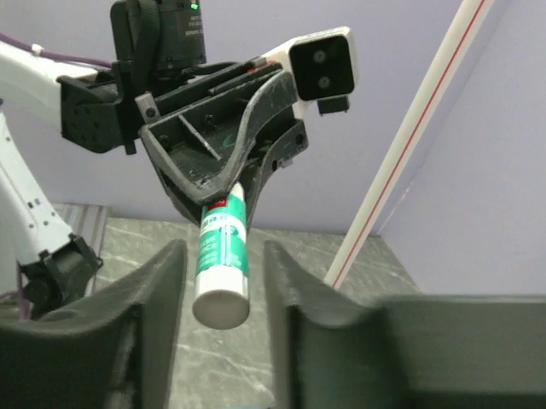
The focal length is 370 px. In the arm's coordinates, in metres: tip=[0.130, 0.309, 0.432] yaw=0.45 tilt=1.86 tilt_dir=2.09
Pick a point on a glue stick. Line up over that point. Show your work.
Glue stick: pixel (222, 268)
Spot straight below the gripper: (226, 249)
Offset right in the picture ≈ -0.002 m
Offset up in the picture ≈ -0.021 m
Picture right, in the arm's axes = (cos(yaw), sin(yaw)) = (cos(0.45), sin(0.45)) = (0.900, 0.435)
Picture up, in the arm's axes = (-sin(yaw), cos(yaw)) = (-0.435, 0.900)
Move = offset right × picture right + offset up × picture up = -0.002 × (0.900, 0.435) + (-0.021) × (-0.435, 0.900) = (0.007, -0.020) m
New position = tip + move = (0.130, 0.309) + (0.007, -0.020) = (0.137, 0.289) m
Length of the move = √(0.007² + (-0.020)²) = 0.021 m
Lined up before the move (within 0.02 m)? 0.021 ≥ 0.02, so no
